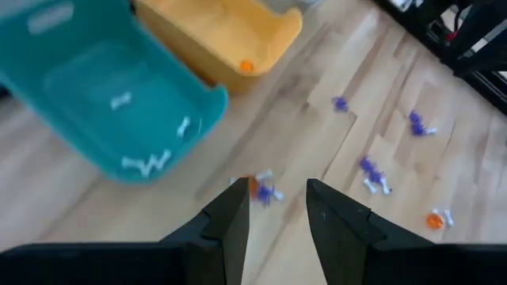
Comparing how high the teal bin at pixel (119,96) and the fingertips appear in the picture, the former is higher.
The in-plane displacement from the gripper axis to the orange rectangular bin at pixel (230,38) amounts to 2.0 inches left and 3.0 inches up.
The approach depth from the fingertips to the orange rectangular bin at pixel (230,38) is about 12.9 inches.
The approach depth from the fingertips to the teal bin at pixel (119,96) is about 8.7 inches.
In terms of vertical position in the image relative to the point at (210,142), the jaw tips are further down.
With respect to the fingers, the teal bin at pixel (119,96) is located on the left.
